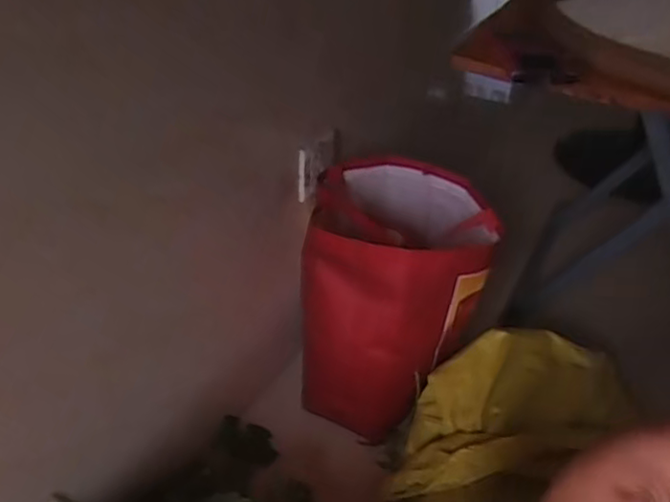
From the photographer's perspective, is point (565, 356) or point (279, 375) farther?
point (279, 375)

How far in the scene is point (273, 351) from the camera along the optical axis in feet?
4.231

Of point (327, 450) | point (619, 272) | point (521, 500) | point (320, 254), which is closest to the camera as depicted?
point (521, 500)

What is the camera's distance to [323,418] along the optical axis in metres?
1.192

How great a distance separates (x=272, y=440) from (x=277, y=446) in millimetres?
14

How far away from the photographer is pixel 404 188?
48.98 inches

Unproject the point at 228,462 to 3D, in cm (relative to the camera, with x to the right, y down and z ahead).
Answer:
(-16.9, 33.4, 103.7)

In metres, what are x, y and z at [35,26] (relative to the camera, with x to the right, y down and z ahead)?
(-0.419, -0.315, 0.931)

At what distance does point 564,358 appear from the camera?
112.1cm

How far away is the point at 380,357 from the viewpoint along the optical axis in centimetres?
109.6

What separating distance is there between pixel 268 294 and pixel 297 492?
40.1 cm

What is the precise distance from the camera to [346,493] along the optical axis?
1.007 meters

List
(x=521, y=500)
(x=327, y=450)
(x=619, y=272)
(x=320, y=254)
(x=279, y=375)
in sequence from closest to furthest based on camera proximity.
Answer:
(x=521, y=500)
(x=320, y=254)
(x=327, y=450)
(x=279, y=375)
(x=619, y=272)

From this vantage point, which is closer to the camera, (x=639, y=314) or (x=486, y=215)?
(x=486, y=215)

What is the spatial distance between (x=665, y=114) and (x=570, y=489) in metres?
0.876

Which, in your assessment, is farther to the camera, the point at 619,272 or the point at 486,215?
the point at 619,272

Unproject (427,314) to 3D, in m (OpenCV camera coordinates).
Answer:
(0.147, 0.101, 1.047)

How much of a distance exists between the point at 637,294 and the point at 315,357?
0.800 metres

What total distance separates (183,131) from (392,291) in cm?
42.0

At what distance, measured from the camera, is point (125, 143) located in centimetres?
108.4

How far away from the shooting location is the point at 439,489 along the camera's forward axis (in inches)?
33.43

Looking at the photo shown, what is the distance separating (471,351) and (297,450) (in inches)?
13.44

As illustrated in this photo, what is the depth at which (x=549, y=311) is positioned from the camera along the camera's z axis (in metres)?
1.563
